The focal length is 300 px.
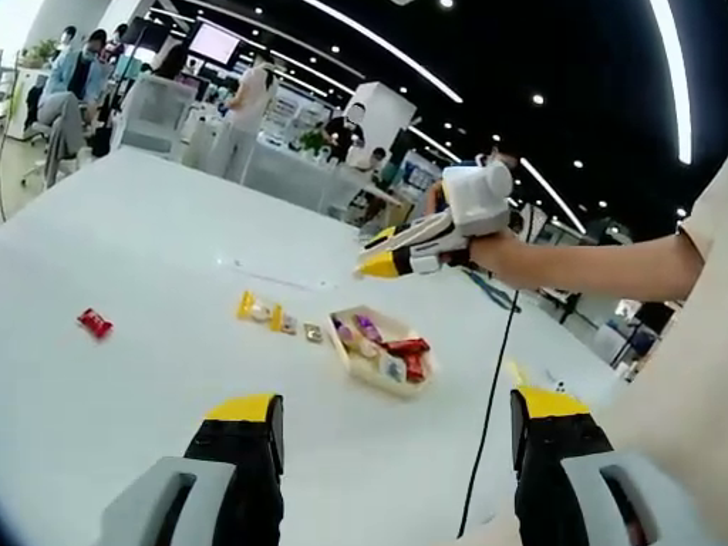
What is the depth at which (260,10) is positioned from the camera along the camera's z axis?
11.223 ft

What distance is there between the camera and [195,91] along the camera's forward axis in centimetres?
147.6

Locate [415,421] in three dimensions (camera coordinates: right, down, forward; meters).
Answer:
(0.072, 0.220, 0.401)

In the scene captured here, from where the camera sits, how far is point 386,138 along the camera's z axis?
5.101m

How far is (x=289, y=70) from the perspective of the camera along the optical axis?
5065 mm

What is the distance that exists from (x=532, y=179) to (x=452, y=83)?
93.54 inches

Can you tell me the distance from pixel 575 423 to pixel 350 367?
38.3 cm

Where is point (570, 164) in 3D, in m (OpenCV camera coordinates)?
(3.364, -1.754, 3.849)

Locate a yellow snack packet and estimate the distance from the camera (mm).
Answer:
(258, 309), 443 mm

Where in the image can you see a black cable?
[488, 417]

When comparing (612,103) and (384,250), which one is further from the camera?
(612,103)

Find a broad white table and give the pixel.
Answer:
(101, 403)

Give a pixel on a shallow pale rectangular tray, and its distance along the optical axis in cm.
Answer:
[378, 353], 50.2 cm

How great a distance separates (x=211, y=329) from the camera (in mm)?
374

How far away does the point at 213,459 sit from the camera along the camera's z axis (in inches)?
2.61

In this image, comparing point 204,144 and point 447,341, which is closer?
point 447,341

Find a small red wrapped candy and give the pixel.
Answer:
(95, 323)

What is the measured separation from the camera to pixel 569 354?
3.612ft

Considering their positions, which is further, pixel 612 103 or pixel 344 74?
pixel 344 74

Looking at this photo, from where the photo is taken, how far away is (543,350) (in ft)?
3.240

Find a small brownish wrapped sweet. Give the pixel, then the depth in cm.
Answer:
(310, 333), 48.2 cm

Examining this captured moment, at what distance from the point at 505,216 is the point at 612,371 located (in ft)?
5.426

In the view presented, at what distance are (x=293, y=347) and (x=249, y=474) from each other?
1.254 ft
